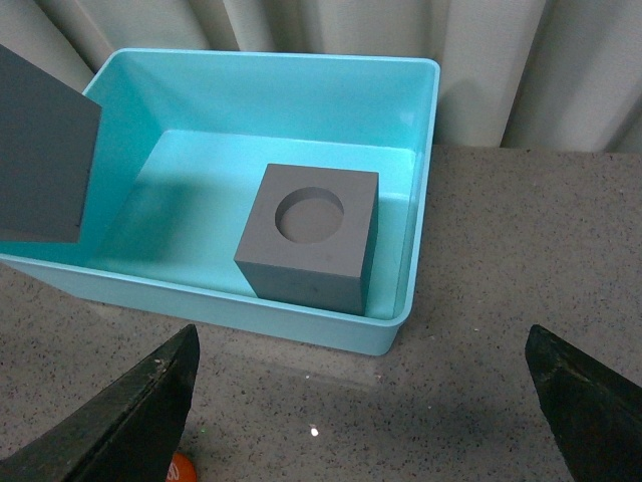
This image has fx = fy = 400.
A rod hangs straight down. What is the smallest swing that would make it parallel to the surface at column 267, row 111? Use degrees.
3

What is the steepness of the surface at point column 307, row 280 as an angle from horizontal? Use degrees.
89

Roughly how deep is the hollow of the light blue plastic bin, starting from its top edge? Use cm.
10

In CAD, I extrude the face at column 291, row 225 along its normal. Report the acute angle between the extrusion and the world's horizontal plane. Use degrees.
86

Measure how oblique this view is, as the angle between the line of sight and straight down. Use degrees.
33

